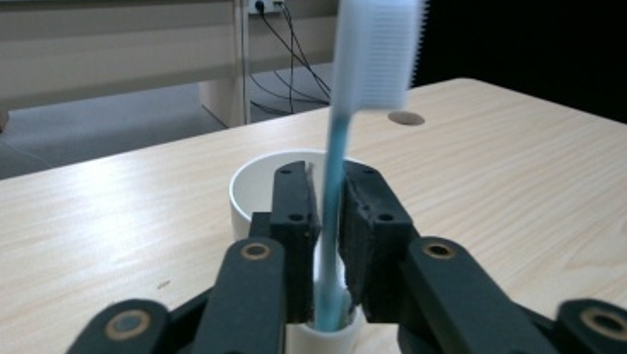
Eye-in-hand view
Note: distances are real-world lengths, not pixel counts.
If I drew a straight line from the spot at pixel <182, 132> to the spot at pixel <19, 67>, how long would it be? Tell me briefly.

My estimate is 0.77 m.

Is the spot at pixel <182, 132> located more distant from the camera compared to the spot at pixel <146, 14>? True or false?

True.

If you measured straight from the spot at pixel <21, 341> to the spot at pixel <506, 139> with a ruler, what would you get? Tell me briefly.

Around 0.50 m, point to point.

Could you estimate how far the spot at pixel <21, 341> is from the camera? Tell me briefly.

The depth is 0.21 m.

What's the range from the camera to the spot at pixel <19, 67>? Tell me briefly.

Looks like 1.24 m.

Between the spot at pixel <235, 132> and the spot at pixel <245, 113>, which is at greater depth? Tell me briefly.

The farther one is the spot at pixel <245, 113>.

If I'm looking through this camera, how far away is the spot at pixel <506, 139>? Tell me briefly.

Estimated at 0.46 m.

